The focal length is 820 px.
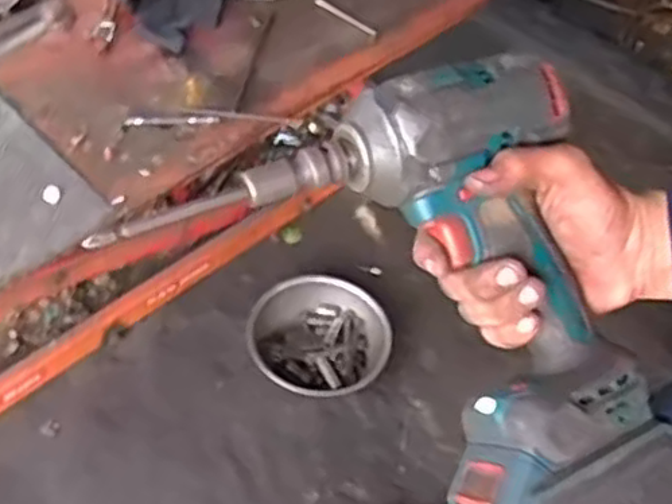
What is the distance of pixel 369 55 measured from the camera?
5.067 feet

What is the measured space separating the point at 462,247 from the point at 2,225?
961 millimetres

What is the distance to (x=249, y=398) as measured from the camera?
155.1 cm

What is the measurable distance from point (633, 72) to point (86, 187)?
1423 millimetres

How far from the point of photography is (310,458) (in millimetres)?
1480

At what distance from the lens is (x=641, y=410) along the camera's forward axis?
0.418 metres

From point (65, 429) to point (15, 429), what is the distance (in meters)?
0.087

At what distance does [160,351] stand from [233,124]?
1.634 ft

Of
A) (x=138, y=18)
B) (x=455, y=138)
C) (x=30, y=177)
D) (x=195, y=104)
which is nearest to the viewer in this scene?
(x=455, y=138)

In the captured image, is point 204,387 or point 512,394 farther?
point 204,387

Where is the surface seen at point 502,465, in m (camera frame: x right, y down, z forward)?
(0.083, 0.107, 0.409)

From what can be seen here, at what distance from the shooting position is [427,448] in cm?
149.9

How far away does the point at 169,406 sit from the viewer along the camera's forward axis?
4.961ft

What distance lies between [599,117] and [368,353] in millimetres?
946

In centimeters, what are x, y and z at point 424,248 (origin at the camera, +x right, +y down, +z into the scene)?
(4.6, -0.1, 42.8)

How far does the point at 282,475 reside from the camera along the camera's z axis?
1.442 meters

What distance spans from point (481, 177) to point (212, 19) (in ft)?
4.094

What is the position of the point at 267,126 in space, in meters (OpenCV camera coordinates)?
(-0.116, -0.210, 1.401)

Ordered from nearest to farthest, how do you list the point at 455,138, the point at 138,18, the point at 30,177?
the point at 455,138, the point at 30,177, the point at 138,18

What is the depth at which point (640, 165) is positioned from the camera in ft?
6.978

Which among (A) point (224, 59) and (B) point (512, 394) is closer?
(B) point (512, 394)

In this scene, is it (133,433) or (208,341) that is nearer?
(133,433)

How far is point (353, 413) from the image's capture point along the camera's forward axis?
154.8 centimetres
